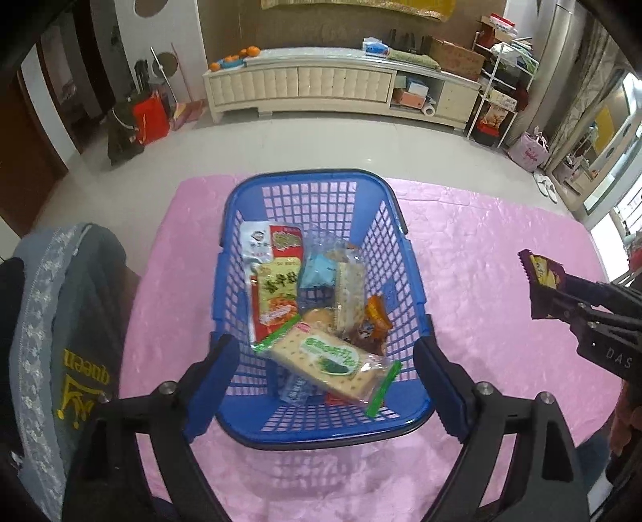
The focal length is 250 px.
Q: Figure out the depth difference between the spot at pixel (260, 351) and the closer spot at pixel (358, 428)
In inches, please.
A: 3.5 in more distance.
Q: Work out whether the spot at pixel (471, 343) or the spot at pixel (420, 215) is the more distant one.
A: I think the spot at pixel (420, 215).
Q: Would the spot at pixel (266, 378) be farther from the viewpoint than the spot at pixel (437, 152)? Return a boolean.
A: False
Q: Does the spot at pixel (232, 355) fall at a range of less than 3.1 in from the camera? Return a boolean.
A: False
